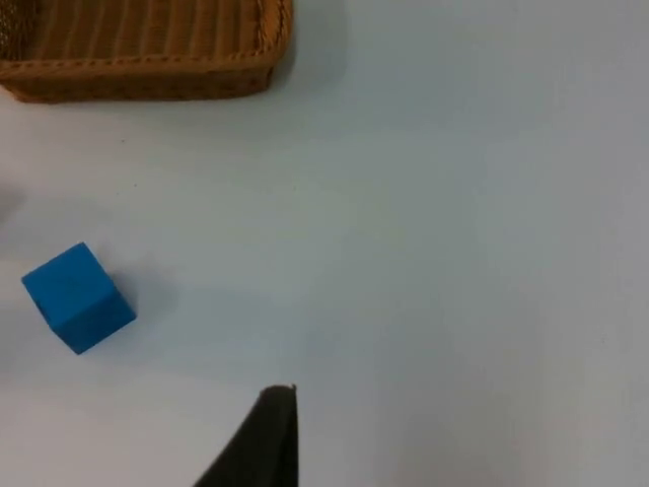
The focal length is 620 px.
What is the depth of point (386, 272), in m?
0.48
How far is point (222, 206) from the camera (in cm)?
51.5
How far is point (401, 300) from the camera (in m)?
0.47
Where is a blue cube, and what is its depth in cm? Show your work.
Pixel: (78, 296)
Opposite edges: (53, 259), (104, 338)
Size in pixels = √((104 − 53)² + (338 − 259)²) = 94 px
Physical size ≈ 6.7 cm
Depth = focal length × physical size / size in pixels = 620 × 6.7 / 94 = 44.2 cm
